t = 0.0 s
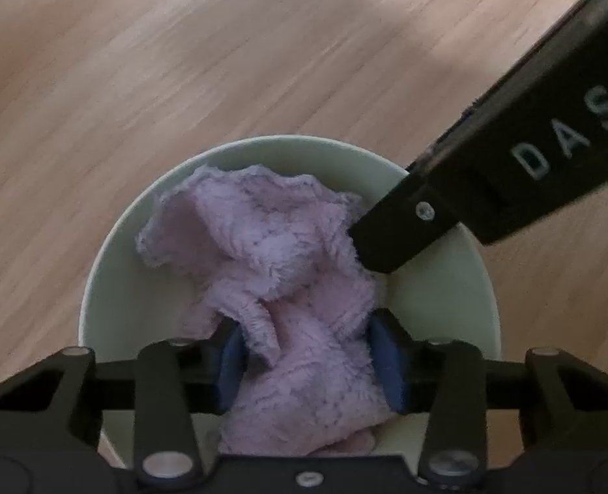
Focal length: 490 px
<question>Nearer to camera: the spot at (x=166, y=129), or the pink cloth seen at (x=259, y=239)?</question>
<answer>The pink cloth seen at (x=259, y=239) is in front.</answer>
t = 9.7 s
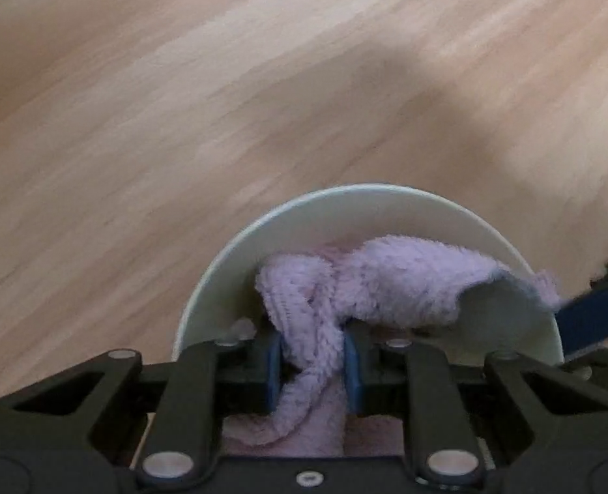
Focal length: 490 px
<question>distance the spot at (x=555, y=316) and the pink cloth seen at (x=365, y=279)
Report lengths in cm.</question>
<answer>About 6.7 cm apart.</answer>
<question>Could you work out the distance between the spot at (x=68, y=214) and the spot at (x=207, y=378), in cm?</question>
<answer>~14.2 cm</answer>
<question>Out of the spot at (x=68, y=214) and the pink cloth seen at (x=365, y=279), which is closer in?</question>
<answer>It looks like the pink cloth seen at (x=365, y=279) is nearer.</answer>
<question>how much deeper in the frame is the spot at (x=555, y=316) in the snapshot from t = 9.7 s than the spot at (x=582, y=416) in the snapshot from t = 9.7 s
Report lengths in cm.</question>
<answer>Estimated 7.8 cm.</answer>
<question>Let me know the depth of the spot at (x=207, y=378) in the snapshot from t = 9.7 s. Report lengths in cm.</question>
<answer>It's about 8.9 cm away.</answer>
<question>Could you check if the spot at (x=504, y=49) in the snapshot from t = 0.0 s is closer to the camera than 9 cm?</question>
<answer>No</answer>
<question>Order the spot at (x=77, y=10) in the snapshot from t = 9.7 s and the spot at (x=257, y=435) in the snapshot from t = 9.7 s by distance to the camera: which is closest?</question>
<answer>Should be the spot at (x=257, y=435) in the snapshot from t = 9.7 s.</answer>
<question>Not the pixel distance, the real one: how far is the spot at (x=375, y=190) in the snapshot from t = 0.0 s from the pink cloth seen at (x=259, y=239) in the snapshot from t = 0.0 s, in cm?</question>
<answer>Best guess: 4.0 cm.</answer>
